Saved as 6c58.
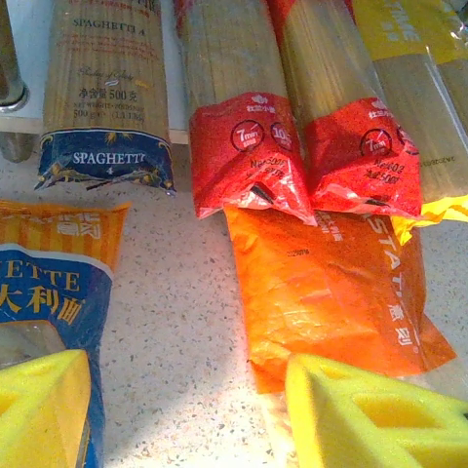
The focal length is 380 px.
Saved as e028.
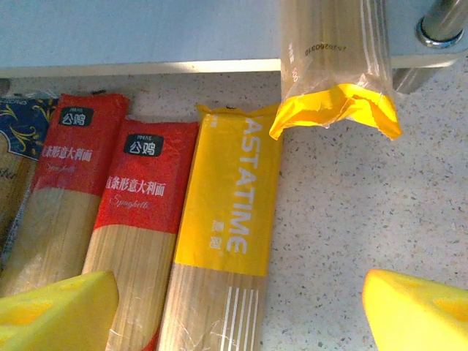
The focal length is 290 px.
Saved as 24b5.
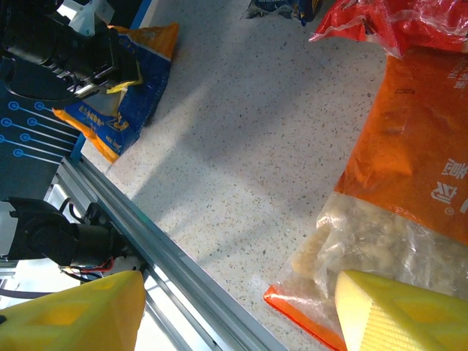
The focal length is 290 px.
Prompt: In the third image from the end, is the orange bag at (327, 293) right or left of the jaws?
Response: right

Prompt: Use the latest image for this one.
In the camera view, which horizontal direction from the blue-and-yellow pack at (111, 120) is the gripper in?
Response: right

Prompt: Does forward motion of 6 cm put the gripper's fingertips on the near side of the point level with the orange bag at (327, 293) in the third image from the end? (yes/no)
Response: yes

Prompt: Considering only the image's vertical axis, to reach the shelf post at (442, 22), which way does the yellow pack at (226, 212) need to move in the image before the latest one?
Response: up

